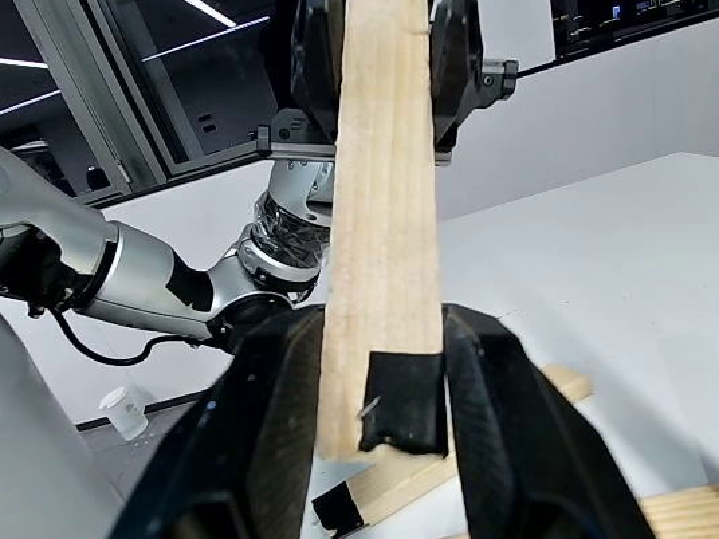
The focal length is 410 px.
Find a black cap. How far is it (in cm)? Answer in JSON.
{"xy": [408, 401], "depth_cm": 9.2}
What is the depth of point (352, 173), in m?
0.123
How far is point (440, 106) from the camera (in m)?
0.144
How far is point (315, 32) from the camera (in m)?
0.131
